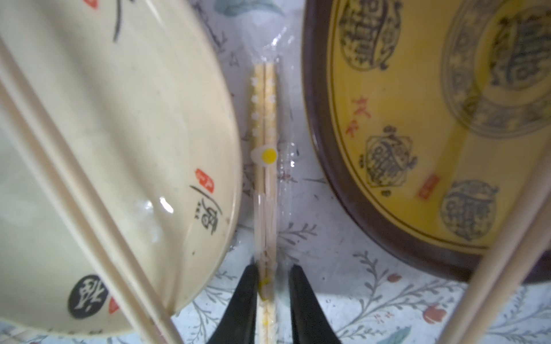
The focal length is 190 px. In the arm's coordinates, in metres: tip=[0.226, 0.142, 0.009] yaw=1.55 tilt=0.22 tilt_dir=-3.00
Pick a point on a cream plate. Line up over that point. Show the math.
Cream plate: pixel (117, 62)
Where the gripper would land: (274, 278)
Error right in the image ~ -0.057 m
Error up in the image ~ 0.090 m
Image right, in the arm's axes = (cos(yaw), sin(yaw)) = (cos(1.55), sin(1.55)) = (0.021, 1.000)
Image up, in the arm's axes = (-sin(yaw), cos(yaw)) = (-1.000, 0.021)
Move = error right * image right + error up * image up = -0.057 * (0.021, 1.000) + 0.090 * (-1.000, 0.021) = (-0.091, -0.055) m
Target = tip + move = (0.226, 0.142) + (-0.091, -0.055) = (0.135, 0.087) m
Distance to move = sqrt((-0.091)**2 + (-0.055)**2) = 0.106 m
Lined up to begin with (within 0.02 m)? 0.106 >= 0.02, so no
